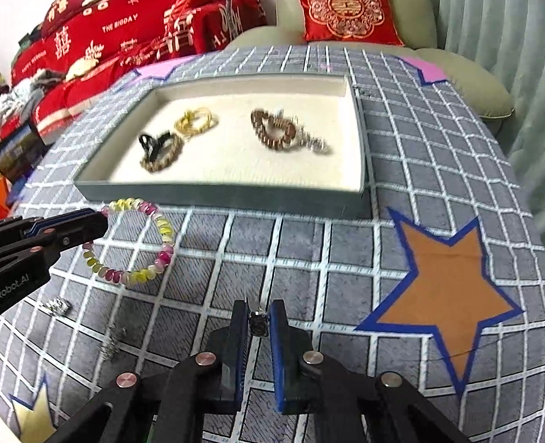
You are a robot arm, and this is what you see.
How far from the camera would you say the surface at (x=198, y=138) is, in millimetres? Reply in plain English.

The surface at (x=198, y=138) appears at a camera distance of 281 millimetres.

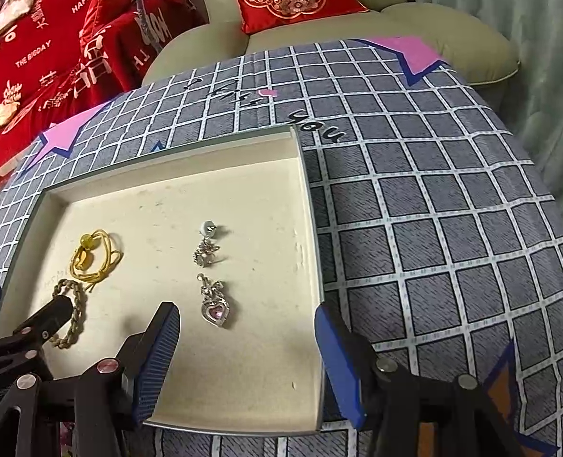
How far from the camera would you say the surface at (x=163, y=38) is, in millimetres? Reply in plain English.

The surface at (x=163, y=38) appears at a camera distance of 902 millimetres.

